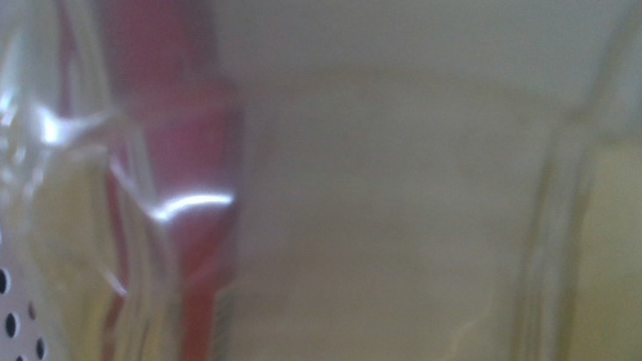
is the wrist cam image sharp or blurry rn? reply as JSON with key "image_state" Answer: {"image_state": "blurry"}
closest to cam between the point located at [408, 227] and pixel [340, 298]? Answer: pixel [340, 298]
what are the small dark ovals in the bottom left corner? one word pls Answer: Holes
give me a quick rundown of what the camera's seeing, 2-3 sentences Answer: Very blurry close-up, with shiny see-through material on the left and a clear curved edge on the right. A red vertical shape sits behind the shiny material on the left, and a pale surface with dark holes shows in the bottom left corner. The middle is mostly a plain greyish-beige area.
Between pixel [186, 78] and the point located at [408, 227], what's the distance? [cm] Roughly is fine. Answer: 9 centimetres
